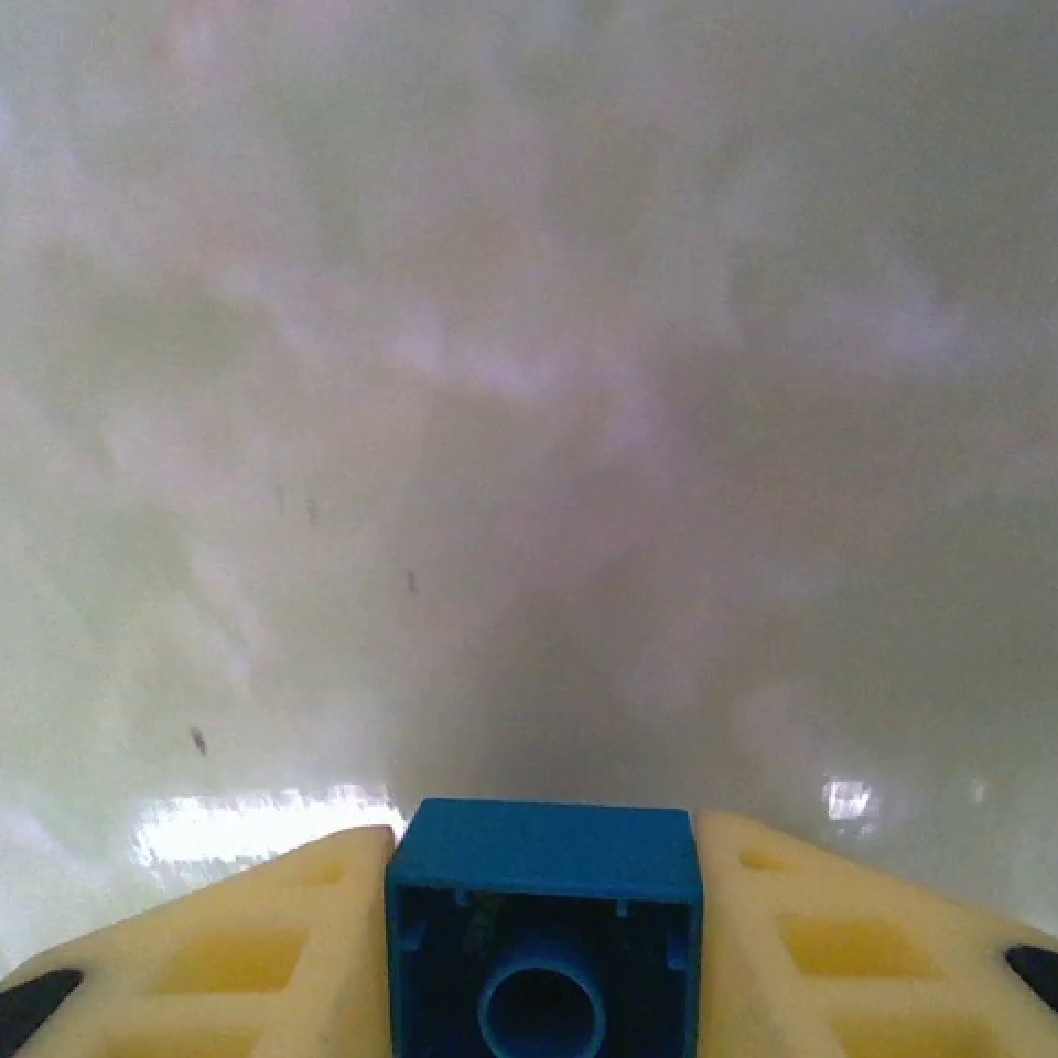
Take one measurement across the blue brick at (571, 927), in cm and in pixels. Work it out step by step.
Real size ≈ 2.9 cm
Edge pixels: (389, 927), (699, 927)
Size in pixels = 699 − 389 = 310 px
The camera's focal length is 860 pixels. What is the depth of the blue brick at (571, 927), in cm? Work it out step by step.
Distance from the camera = focal length × real size / size in pixels = 860 × 2.9 / 310 = 8.0 cm
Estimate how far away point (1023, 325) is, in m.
0.104
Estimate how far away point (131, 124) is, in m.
0.115
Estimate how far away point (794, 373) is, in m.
0.108
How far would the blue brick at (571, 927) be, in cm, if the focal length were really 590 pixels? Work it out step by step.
Distance from the camera = focal length × real size / size in pixels = 590 × 2.9 / 310 = 5.5 cm
